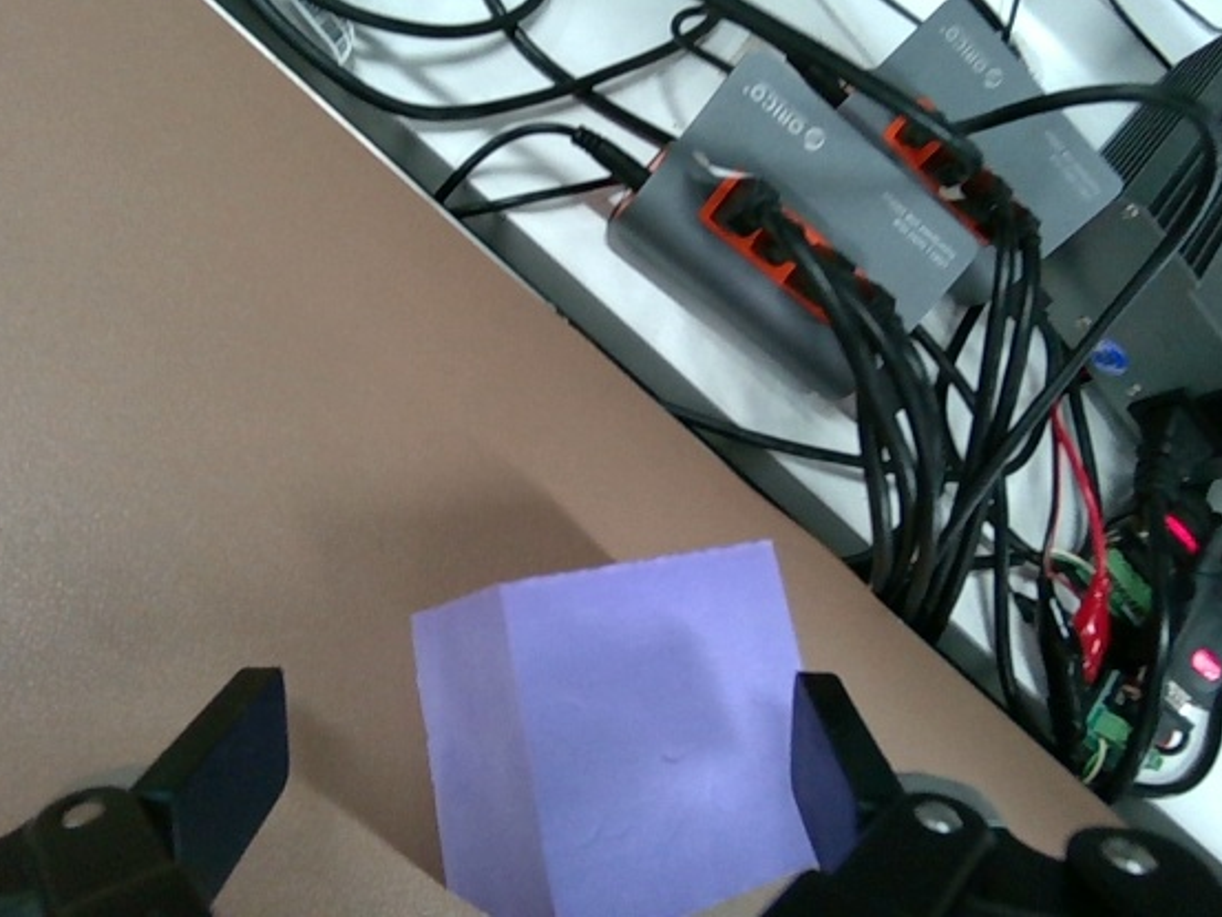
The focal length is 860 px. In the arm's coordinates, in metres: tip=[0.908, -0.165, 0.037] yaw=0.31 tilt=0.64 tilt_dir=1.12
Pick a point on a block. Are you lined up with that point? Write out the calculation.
Block: pixel (630, 721)
Spot straight below the gripper: (538, 719)
Error right in the image ≈ 0.008 m
Error up in the image ≈ -0.001 m
Image right, in the arm's axes = (cos(yaw), sin(yaw)) = (cos(0.31), sin(0.31)) = (0.952, 0.305)
Image up, in the arm's axes = (-sin(yaw), cos(yaw)) = (-0.305, 0.952)
Move = error right × image right + error up × image up = 0.008 × (0.952, 0.305) + (-0.001) × (-0.305, 0.952) = (0.008, 0.001) m
Goal = tip + move = (0.908, -0.165) + (0.008, 0.001) = (0.916, -0.164) m
Distance to move = √(0.008² + 0.001²) = 0.008 m
Lined up (within 0.02 m)? 0.008 < 0.02, so yes
